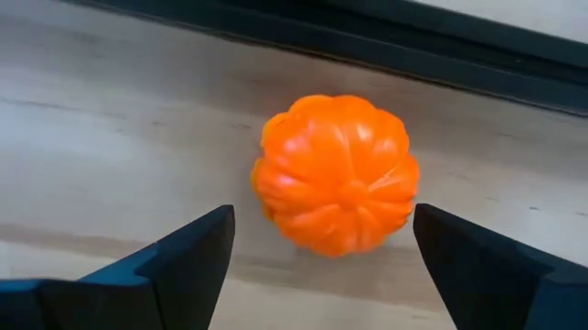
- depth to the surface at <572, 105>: 11.3 centimetres.
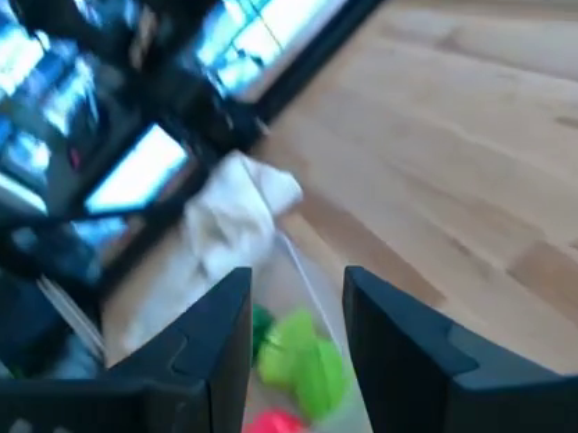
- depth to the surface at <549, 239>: 35.6 centimetres.
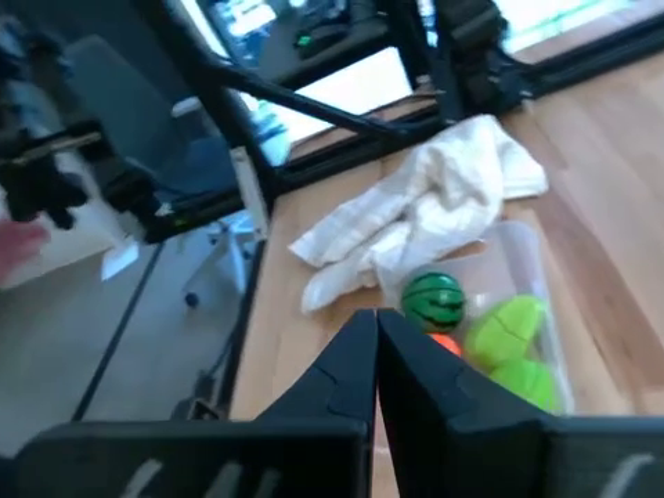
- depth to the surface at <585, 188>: 47.9 centimetres.
